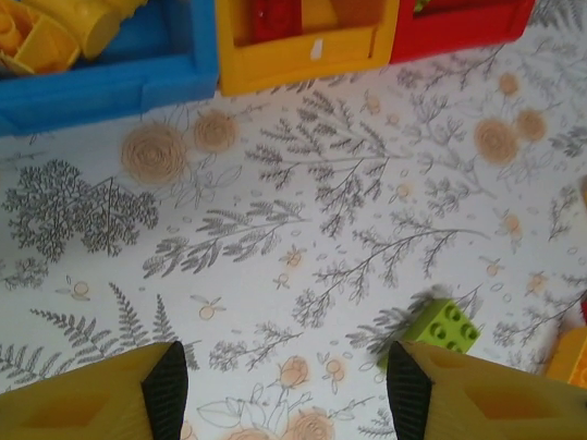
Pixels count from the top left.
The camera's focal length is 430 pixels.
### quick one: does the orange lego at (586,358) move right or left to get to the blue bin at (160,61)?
Left.

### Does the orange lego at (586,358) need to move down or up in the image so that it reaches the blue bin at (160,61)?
Up.

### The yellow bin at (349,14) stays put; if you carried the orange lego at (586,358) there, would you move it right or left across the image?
Left.

